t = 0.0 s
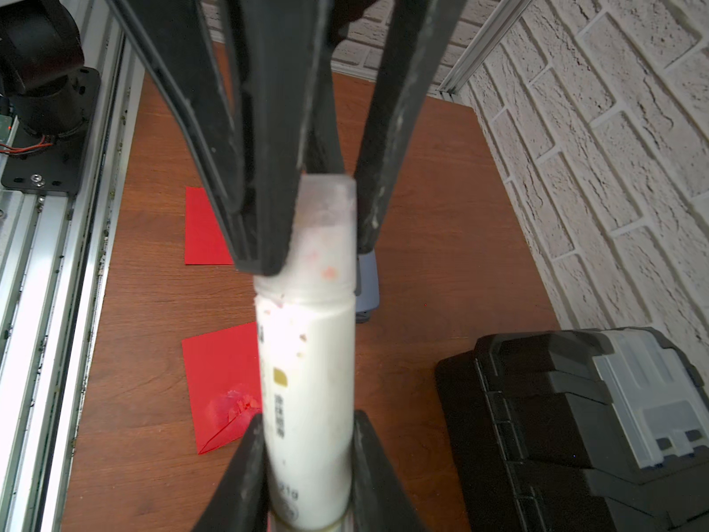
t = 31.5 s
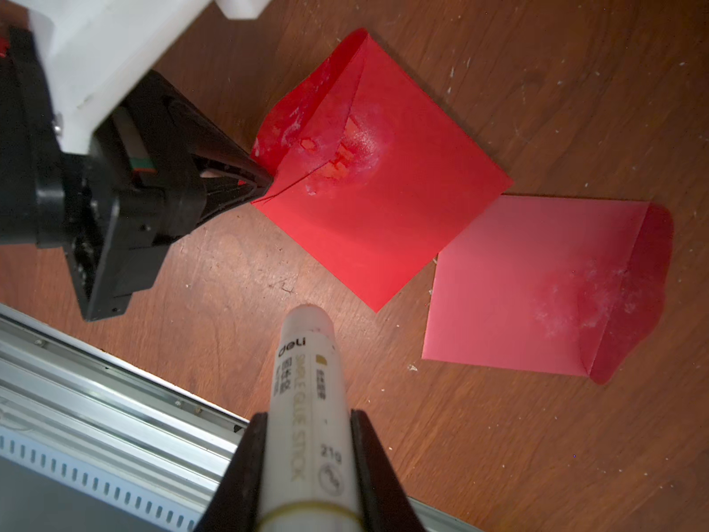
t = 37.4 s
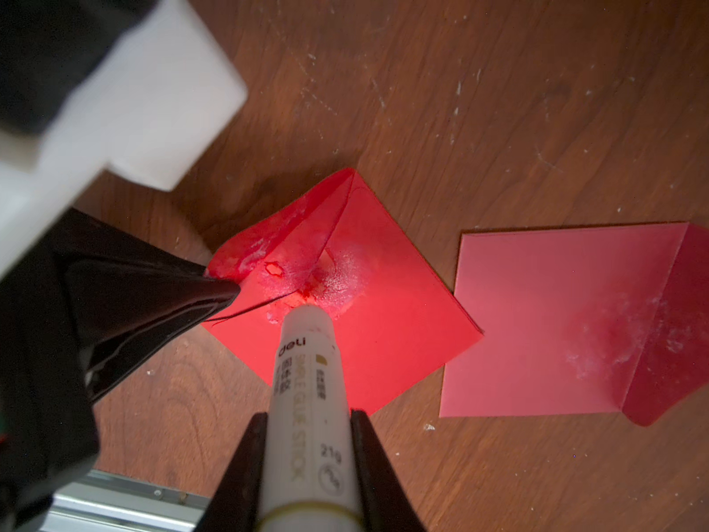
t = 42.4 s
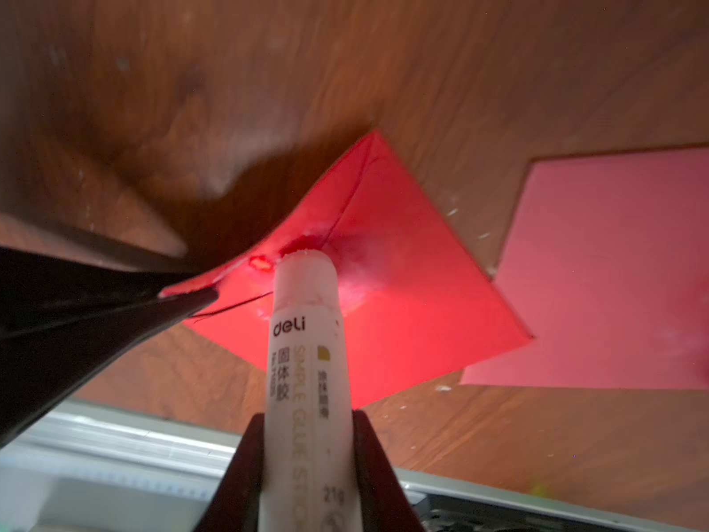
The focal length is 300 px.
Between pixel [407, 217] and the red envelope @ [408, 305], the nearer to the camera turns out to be pixel [407, 217].
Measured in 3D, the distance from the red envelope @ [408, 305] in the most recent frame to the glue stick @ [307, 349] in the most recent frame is 6.1 centimeters.
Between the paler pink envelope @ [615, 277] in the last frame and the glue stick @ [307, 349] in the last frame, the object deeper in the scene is the paler pink envelope.
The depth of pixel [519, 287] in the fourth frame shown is 13.0 centimeters.
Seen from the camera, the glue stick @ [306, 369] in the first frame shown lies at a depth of 6.4 centimeters.
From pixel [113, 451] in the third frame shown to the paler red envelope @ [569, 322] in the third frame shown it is 33.5 centimeters.
